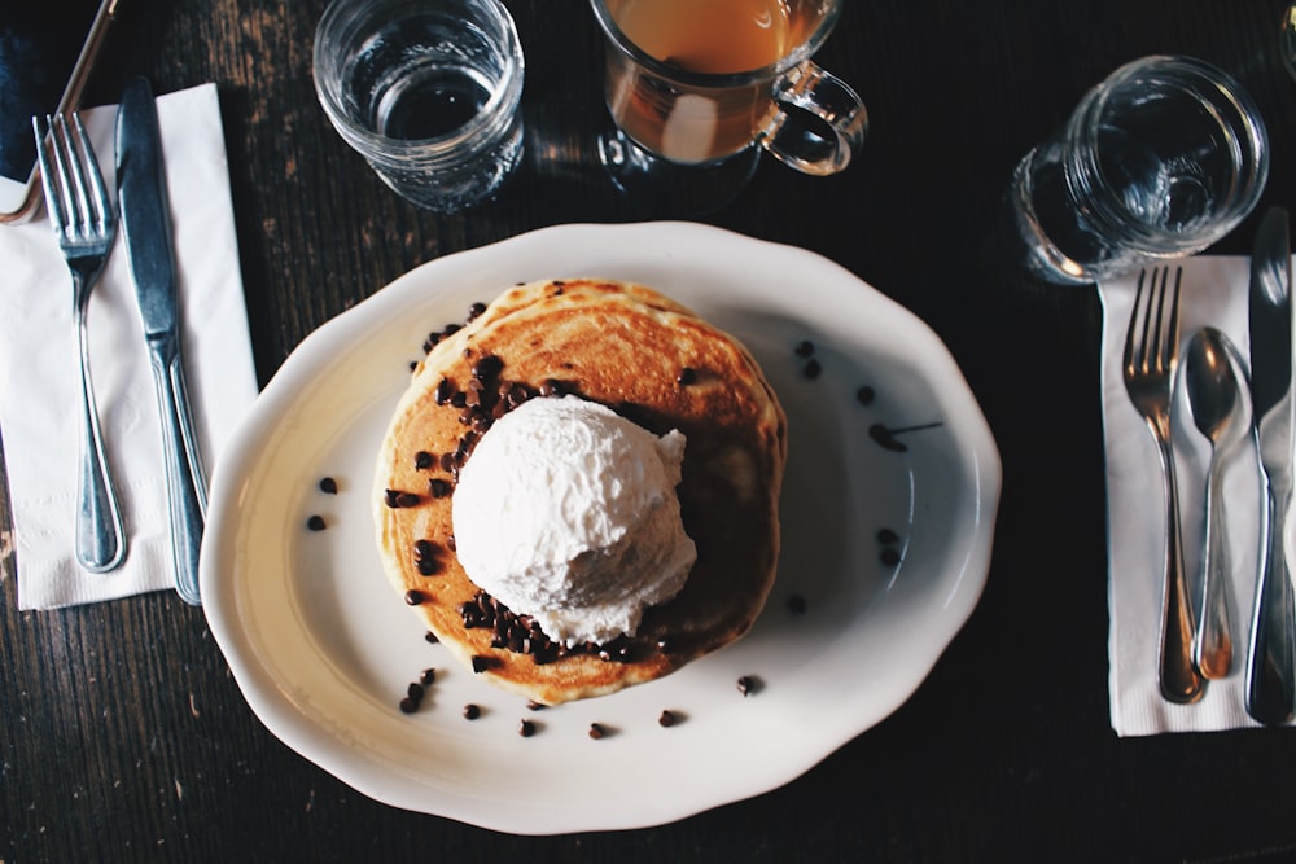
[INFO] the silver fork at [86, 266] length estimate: 18 cm
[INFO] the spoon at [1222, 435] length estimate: 14 cm
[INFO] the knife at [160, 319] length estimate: 21 cm
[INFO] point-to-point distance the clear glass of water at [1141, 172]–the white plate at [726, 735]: 29 cm
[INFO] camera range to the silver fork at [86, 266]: 46 cm
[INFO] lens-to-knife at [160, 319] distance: 45 cm
